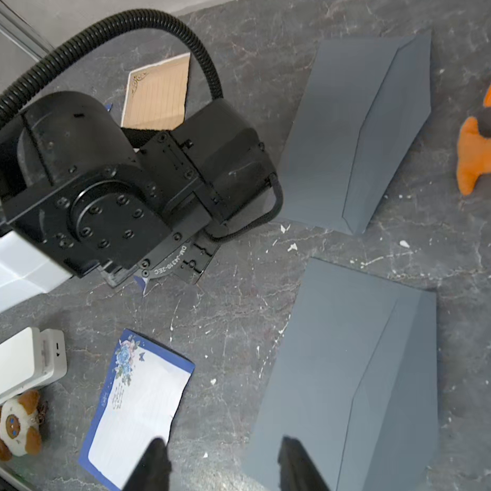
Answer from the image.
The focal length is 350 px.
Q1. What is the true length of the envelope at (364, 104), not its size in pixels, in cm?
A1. 21.9 cm

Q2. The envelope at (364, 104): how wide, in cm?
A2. 13.8 cm

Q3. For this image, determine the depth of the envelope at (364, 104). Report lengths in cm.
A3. 40.0 cm

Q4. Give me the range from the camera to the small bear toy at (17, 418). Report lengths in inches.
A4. 19.1 in

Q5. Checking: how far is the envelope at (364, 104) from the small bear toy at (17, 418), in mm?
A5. 583 mm

